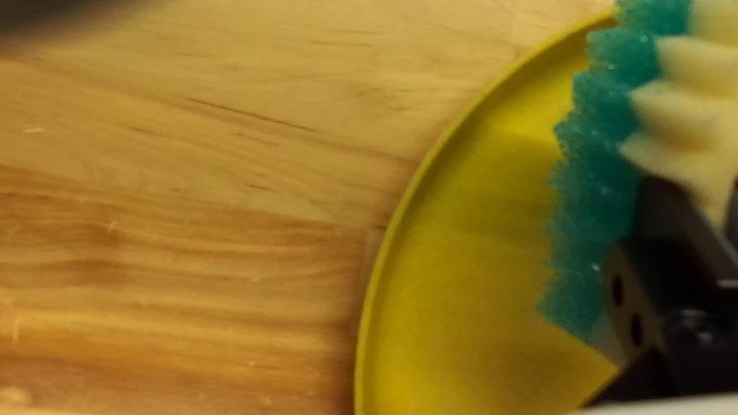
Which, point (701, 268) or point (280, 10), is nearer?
point (701, 268)

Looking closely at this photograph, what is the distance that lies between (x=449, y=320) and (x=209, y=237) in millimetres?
82

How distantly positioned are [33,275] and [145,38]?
7.9 cm

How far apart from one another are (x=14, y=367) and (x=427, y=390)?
0.420 feet

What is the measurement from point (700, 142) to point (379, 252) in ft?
0.419

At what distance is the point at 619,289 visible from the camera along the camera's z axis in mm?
145

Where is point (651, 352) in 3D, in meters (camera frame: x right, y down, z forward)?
(0.042, 0.022, 0.114)

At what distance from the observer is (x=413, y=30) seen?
25.5cm

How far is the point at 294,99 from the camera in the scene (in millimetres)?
248

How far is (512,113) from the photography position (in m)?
0.251

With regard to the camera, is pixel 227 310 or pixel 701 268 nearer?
pixel 701 268

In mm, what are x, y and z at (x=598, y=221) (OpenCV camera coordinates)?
(47, 3, 158)

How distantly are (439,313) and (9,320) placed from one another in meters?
0.132

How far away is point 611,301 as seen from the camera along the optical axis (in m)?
0.149

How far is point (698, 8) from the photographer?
0.150 meters

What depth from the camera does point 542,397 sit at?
0.259 m

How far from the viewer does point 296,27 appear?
24.8cm

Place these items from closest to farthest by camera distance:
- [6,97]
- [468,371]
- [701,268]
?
[701,268] → [6,97] → [468,371]

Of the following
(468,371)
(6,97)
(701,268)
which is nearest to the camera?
(701,268)

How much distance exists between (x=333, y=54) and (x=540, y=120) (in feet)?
0.234

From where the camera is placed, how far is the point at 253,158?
0.245 metres

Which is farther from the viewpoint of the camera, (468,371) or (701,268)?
(468,371)

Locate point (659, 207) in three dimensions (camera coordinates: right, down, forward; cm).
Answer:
(5.4, 0.0, 14.3)
